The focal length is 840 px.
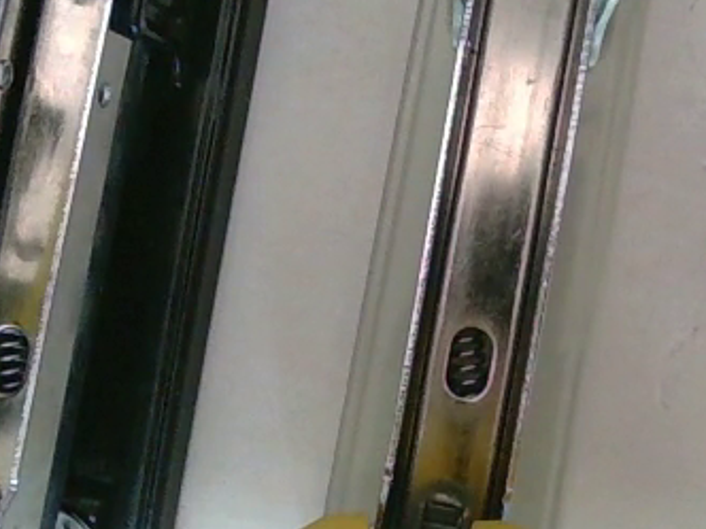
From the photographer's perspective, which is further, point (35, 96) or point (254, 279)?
point (254, 279)

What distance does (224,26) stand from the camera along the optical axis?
12.9 centimetres

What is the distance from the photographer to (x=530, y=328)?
0.331 ft

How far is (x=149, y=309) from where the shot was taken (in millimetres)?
133

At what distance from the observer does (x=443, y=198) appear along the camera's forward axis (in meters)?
0.102

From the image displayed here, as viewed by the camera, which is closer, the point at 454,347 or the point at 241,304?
the point at 454,347

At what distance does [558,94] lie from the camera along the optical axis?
0.100 meters

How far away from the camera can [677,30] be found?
123 millimetres

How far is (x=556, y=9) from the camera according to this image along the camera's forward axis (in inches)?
3.92

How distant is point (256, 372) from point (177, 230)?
0.026m

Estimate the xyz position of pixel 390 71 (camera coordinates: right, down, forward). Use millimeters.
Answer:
(6, -30, 132)

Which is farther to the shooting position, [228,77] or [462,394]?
[228,77]

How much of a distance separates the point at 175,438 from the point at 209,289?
0.080 ft

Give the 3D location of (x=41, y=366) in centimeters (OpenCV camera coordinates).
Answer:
(-4.1, 1.4, 11.4)

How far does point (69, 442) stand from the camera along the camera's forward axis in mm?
124

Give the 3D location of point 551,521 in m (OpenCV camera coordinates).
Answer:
(0.031, 0.040, 0.128)

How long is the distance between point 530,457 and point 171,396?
0.189ft

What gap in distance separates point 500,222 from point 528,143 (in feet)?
0.033

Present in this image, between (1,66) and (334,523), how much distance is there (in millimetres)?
74

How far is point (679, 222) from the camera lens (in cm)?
12.3

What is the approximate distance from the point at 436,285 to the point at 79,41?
0.186 ft
